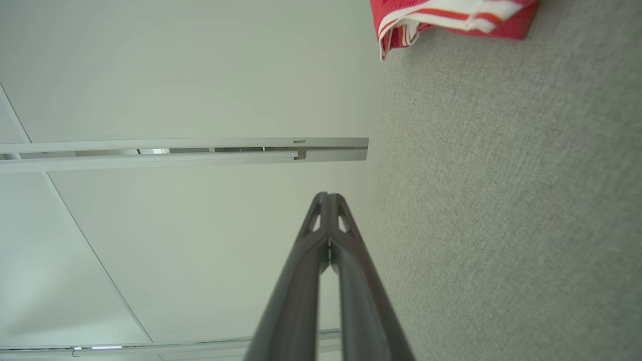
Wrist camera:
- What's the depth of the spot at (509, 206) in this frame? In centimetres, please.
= 14.3
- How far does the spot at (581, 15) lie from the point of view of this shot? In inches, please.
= 3.9
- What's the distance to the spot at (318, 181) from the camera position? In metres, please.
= 0.773
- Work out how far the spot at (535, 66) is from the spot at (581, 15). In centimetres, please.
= 2.7
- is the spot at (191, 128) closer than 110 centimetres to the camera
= Yes
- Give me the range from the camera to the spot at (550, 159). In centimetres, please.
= 11.8
